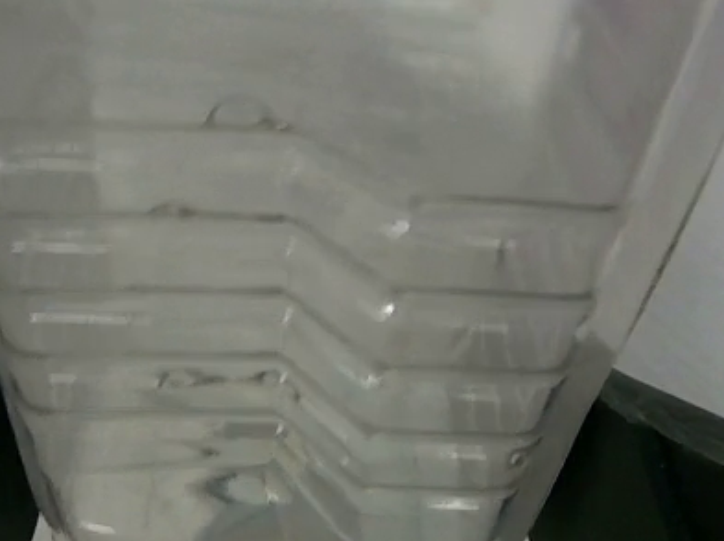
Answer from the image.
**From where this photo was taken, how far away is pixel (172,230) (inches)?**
3.1 inches

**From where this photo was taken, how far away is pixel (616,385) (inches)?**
4.2 inches

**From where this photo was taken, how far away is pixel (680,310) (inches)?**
10.6 inches

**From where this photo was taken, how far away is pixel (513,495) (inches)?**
4.1 inches

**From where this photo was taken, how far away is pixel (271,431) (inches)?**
3.8 inches

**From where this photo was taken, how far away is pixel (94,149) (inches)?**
2.9 inches

